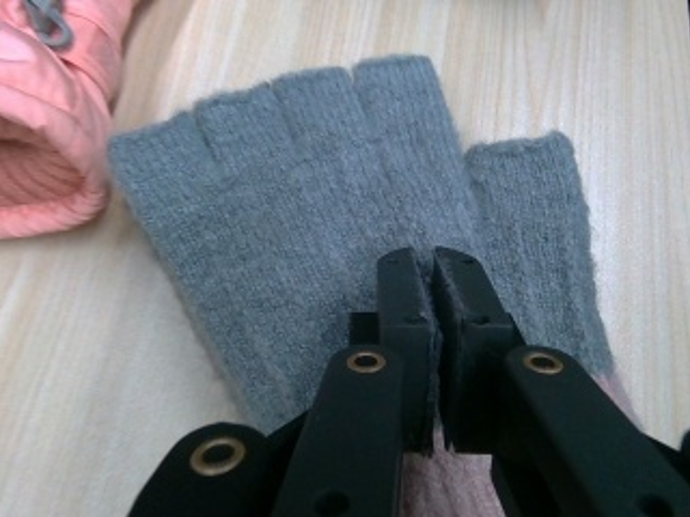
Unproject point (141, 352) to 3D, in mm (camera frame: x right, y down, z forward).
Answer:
(-61, 28, 146)

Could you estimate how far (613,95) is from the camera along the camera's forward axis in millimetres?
180

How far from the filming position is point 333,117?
5.34 inches

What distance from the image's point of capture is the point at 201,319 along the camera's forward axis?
0.12 m

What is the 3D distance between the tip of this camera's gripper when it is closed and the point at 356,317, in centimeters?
2.6

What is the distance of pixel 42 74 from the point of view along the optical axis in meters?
0.12

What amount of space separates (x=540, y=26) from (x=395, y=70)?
90 mm

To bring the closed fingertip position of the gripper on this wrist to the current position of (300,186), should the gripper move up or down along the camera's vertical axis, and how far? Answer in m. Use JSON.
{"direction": "up", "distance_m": 0.027}

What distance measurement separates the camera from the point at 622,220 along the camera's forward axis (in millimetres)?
163

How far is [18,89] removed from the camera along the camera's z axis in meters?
0.12

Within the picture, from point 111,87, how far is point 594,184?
17.2cm

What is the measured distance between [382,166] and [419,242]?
2.4 cm

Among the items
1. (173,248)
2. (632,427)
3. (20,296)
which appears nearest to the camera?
(632,427)

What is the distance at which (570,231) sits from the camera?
0.451ft

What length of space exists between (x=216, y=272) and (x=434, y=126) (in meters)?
0.08

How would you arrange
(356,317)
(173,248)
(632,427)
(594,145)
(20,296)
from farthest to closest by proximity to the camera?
(594,145)
(20,296)
(173,248)
(356,317)
(632,427)

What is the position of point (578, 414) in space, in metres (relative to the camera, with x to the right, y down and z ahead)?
(0.030, 0.020, 0.058)

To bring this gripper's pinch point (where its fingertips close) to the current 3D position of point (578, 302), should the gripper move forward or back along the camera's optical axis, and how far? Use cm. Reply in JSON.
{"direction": "forward", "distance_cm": 2.3}

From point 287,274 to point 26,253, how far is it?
0.09 metres

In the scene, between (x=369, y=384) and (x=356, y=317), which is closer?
(x=369, y=384)

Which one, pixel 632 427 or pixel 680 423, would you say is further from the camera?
pixel 680 423

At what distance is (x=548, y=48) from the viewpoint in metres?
0.19

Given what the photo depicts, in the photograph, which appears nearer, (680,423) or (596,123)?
(680,423)

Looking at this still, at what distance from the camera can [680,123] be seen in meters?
0.18

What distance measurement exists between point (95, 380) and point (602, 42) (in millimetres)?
227

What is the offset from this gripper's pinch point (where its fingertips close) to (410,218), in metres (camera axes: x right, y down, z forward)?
(-0.001, -0.019, 0.018)

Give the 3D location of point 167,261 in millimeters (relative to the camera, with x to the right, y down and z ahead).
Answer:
(-45, 1, 124)
